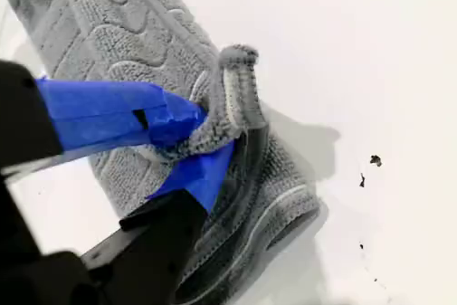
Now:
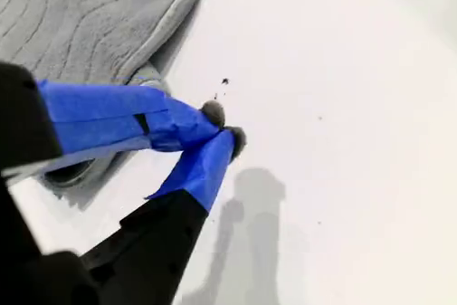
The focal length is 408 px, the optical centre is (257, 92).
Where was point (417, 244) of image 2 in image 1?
out of view
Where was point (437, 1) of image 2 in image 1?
out of view
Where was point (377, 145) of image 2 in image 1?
out of view
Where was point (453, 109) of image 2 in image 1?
out of view
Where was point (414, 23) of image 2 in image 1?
out of view
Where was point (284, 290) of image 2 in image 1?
out of view
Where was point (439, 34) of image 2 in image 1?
out of view
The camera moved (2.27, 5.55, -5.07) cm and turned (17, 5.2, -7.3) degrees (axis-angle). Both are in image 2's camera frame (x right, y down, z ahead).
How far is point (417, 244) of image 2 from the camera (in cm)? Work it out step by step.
In image 1: out of view, so can't triangulate
Depth ≈ 13.6 cm
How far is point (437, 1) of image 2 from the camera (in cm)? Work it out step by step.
In image 1: out of view, so can't triangulate
Depth ≈ 16.4 cm
